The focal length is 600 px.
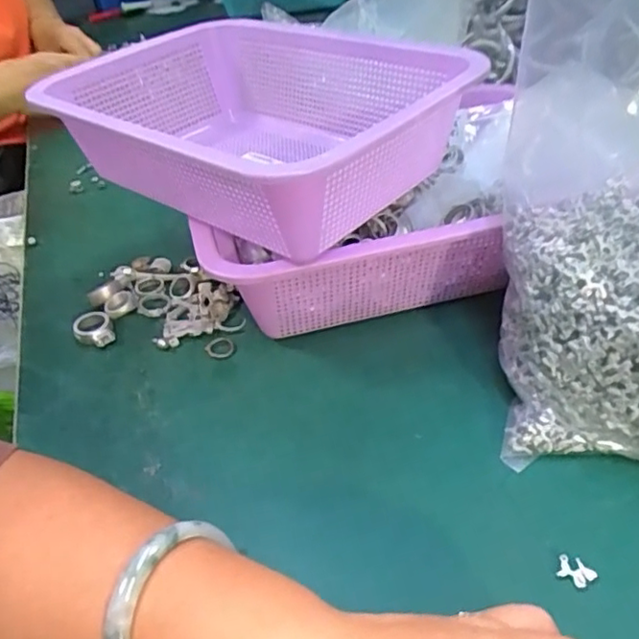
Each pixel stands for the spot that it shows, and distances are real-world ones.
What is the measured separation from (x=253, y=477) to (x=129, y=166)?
0.662ft

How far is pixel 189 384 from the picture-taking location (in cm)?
39.1

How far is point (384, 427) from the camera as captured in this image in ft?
1.162

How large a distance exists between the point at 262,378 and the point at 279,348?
3.1 centimetres

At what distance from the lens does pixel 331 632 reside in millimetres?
198

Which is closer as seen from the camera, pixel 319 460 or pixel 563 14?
pixel 319 460

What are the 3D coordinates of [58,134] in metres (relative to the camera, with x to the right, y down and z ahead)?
(-0.308, -0.217, 0.709)

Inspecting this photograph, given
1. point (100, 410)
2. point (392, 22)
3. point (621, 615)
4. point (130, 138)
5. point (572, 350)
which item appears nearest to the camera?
point (621, 615)

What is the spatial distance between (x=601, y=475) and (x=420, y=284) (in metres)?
0.160

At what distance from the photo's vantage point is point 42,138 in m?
0.725

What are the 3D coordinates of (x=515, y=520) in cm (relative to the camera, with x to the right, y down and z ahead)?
(9.8, 10.0, 30.1)

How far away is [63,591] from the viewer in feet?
0.720

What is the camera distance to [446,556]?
0.294 meters

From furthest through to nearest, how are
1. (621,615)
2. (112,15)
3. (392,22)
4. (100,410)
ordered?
(112,15) → (392,22) → (100,410) → (621,615)

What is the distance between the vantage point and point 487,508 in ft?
1.014

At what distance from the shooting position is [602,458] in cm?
32.3

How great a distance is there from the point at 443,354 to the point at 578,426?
0.098m

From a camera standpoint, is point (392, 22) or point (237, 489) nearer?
point (237, 489)

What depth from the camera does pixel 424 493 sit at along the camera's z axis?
31.9 centimetres

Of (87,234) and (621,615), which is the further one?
(87,234)

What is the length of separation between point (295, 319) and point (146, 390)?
107mm

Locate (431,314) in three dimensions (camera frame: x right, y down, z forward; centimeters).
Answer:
(8.0, -0.4, 43.0)

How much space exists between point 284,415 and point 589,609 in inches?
7.22
